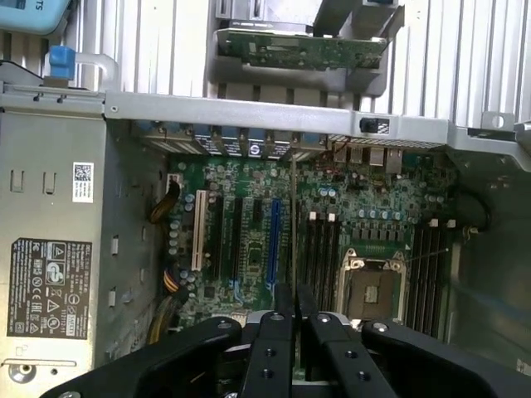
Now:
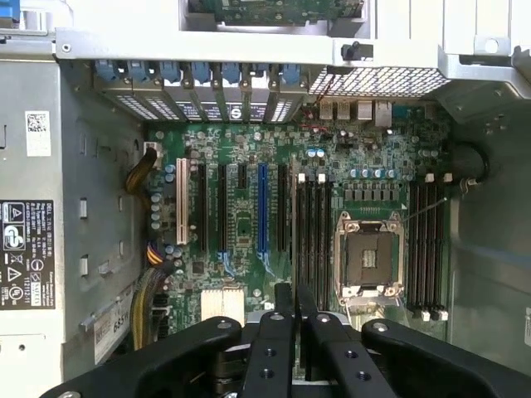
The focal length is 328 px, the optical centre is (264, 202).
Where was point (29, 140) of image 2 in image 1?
[75, 188]
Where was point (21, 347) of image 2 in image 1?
[54, 371]
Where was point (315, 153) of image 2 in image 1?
[327, 193]
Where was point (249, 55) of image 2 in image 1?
[275, 124]
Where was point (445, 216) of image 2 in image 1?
[447, 260]
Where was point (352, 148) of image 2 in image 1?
[362, 190]
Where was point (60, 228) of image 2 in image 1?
[97, 268]
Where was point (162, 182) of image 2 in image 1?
[181, 210]
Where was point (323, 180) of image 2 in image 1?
[332, 219]
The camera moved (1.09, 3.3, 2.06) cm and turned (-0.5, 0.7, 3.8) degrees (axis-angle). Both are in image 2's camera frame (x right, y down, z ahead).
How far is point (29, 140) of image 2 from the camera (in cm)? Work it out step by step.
In image 1: (75, 188)
Lens distortion: small
Without the rotation = (75, 188) rotated by (0.5, -0.7, -3.8) degrees = (69, 198)
Disparity in y = 198 - 140 = 58 px
Pixels from centre = 198 - 202 = -4 px
Depth = (focal length × move down - pixels from centre × move ahead) / disparity = (328 × 3.3 - (-4) × 2.06) / 58 = (1082.4 - (-8.24)) / 58 = 1090.64 / 58 = 18.8 cm
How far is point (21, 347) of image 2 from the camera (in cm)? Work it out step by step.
In image 1: (54, 371)
Lens distortion: small
Without the rotation = (54, 371) rotated by (0.5, -0.7, -3.8) degrees = (61, 382)
Disparity in x = 61 - 21 = 40 px
Pixels from centre = 61 - 264 = -203 px
Depth = (focal length × move right - pixels from centre × move ahead) / disparity = (328 × 1.09 - (-203) × 2.06) / 40 = (357.52 - (-418.18)) / 40 = 775.7 / 40 = 19.4 cm
